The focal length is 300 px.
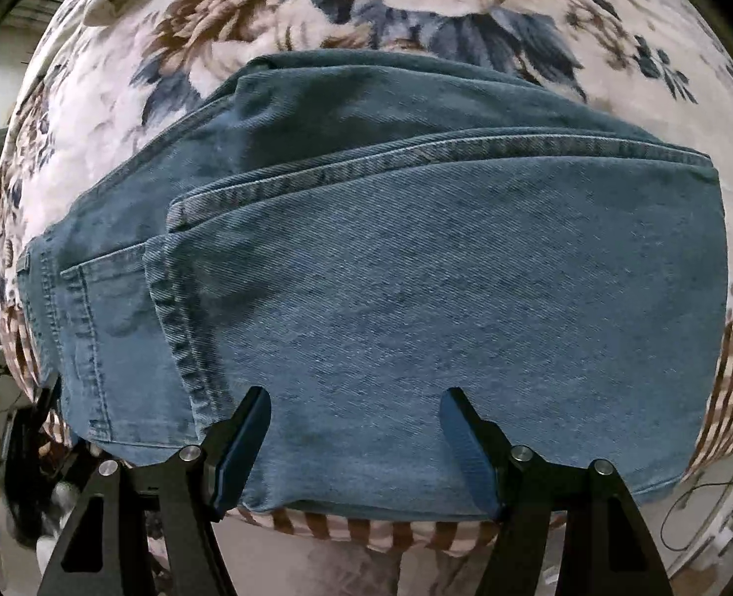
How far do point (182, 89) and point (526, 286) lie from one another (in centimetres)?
30.1

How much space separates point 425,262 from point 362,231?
0.127 ft

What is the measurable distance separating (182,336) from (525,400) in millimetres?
232

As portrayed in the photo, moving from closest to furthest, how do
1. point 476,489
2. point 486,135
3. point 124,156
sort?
point 476,489 < point 486,135 < point 124,156

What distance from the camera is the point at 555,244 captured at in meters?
0.16

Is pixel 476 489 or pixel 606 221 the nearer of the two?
pixel 476 489

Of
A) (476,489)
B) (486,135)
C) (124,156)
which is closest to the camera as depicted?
(476,489)

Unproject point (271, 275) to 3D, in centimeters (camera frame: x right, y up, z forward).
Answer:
(-5.6, 1.3, 17.5)

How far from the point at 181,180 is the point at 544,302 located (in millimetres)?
260

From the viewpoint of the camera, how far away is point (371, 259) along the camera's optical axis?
0.550 ft

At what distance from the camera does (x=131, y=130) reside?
0.20 m

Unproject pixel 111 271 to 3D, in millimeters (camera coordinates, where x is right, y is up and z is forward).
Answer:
(-234, 28, 210)

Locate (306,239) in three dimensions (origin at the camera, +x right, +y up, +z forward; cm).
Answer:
(-3.3, 3.3, 16.9)

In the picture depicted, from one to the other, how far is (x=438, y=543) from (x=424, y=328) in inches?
8.68

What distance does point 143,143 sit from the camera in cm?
19.4

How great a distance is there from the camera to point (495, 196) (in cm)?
15.5

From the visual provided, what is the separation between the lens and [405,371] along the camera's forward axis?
179 mm

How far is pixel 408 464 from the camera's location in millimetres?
181

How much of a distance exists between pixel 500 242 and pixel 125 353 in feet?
1.06

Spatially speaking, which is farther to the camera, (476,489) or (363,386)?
(363,386)

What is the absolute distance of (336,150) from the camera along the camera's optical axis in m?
0.16

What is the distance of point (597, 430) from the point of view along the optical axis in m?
0.16
